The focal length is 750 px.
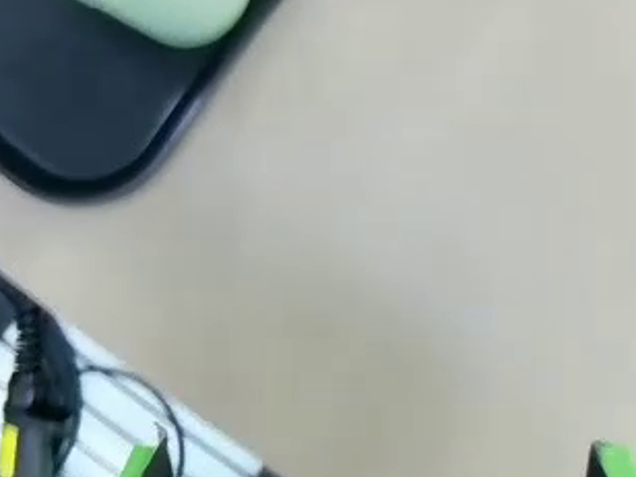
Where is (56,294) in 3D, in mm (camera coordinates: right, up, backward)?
(-141, -29, -387)

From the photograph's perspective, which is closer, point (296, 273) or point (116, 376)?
point (296, 273)

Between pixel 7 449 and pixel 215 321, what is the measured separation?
23.3 centimetres

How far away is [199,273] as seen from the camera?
1.273 ft

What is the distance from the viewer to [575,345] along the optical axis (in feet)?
1.295

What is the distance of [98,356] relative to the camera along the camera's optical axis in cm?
53.7

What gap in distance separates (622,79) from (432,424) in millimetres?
217

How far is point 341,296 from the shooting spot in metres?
0.390

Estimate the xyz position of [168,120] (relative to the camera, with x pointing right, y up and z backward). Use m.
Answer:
(-0.077, 0.061, -0.378)

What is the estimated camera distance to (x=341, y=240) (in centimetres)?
38.8

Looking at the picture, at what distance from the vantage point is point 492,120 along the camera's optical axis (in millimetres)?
385

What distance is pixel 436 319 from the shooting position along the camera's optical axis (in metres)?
0.392

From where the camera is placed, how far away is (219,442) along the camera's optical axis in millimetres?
543

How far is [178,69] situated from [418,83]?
0.124 metres

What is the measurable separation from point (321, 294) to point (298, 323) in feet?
0.064

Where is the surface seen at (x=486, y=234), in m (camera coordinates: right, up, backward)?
(0.089, 0.002, -0.389)

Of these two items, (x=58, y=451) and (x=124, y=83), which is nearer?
(x=124, y=83)

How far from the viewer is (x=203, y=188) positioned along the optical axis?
1.263 feet

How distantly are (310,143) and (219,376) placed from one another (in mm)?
132

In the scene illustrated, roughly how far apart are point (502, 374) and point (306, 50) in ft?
0.665

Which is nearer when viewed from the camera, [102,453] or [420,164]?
[420,164]
